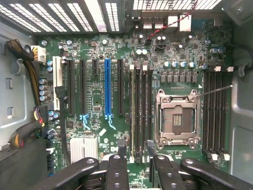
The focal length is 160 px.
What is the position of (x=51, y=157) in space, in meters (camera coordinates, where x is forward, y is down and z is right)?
(0.266, 0.108, -0.129)

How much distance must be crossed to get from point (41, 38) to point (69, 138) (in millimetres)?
175

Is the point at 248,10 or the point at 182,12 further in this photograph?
the point at 182,12

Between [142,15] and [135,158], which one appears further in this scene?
[135,158]

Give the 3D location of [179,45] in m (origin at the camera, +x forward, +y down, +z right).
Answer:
(0.252, -0.080, 0.085)

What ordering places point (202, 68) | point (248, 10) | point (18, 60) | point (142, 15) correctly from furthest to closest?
1. point (202, 68)
2. point (142, 15)
3. point (18, 60)
4. point (248, 10)

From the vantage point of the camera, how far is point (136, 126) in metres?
0.266

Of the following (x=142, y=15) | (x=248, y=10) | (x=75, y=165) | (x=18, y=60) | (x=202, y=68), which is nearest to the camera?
(x=75, y=165)

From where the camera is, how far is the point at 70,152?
0.892 feet

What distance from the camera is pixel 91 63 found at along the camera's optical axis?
265mm

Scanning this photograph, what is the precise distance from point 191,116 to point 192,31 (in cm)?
14.3

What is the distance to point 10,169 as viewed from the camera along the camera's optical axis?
0.562ft

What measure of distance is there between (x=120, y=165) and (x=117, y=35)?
220 mm

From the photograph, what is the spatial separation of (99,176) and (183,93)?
21.6 cm

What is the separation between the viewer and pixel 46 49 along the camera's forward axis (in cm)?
26.3

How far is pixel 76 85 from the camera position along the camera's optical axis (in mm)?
266

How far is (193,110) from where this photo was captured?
0.267 metres

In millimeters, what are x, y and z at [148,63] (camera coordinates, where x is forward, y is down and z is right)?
(265, -53, 38)

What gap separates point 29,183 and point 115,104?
16.1 cm

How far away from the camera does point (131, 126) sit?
0.266 meters

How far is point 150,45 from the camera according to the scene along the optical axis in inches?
10.37

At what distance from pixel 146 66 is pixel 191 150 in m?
0.165

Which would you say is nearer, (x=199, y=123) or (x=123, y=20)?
(x=123, y=20)
